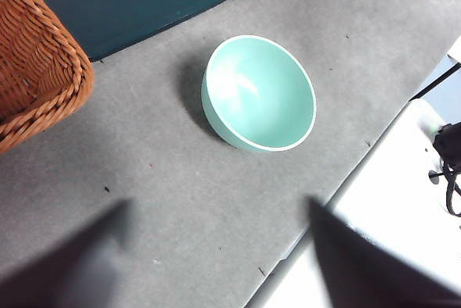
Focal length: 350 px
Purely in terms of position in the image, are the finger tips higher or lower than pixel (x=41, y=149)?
lower
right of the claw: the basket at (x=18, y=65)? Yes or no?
no
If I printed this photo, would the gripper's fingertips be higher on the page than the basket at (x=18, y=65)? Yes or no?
no
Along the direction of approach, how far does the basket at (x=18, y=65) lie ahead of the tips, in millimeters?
183 millimeters
